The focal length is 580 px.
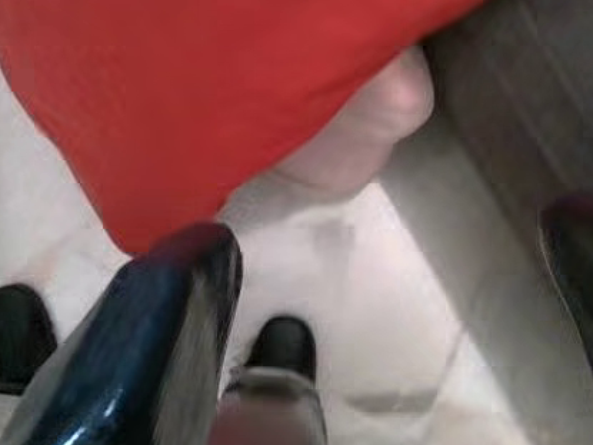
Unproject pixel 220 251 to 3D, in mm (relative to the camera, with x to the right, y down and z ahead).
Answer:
(-11, 4, 87)

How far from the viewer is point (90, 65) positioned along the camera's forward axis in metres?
0.356

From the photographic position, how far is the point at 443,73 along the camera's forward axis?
35.4cm

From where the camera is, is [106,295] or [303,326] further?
[303,326]

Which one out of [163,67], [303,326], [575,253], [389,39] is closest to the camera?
[575,253]

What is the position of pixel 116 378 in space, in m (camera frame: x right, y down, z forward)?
(-0.018, 0.015, 0.058)

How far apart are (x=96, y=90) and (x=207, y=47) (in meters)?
0.125

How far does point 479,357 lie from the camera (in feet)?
2.101

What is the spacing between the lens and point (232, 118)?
310 mm

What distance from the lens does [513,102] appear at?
0.305 meters

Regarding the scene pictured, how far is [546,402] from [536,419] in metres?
0.022

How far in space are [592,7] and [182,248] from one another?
0.787ft

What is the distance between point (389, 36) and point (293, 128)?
80mm

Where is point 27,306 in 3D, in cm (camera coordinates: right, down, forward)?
(-28.9, 9.0, 62.9)

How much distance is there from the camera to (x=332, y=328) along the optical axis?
2.129 feet

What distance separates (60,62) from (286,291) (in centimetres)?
35.5

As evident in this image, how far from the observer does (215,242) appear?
0.087m

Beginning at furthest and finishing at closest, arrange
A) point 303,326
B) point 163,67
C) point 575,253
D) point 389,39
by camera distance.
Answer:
point 303,326, point 163,67, point 389,39, point 575,253

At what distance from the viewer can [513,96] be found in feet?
0.990

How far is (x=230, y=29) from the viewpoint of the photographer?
0.264 m

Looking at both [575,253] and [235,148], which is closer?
[575,253]

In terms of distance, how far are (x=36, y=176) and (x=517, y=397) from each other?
594 mm

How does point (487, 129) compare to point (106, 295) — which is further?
point (487, 129)
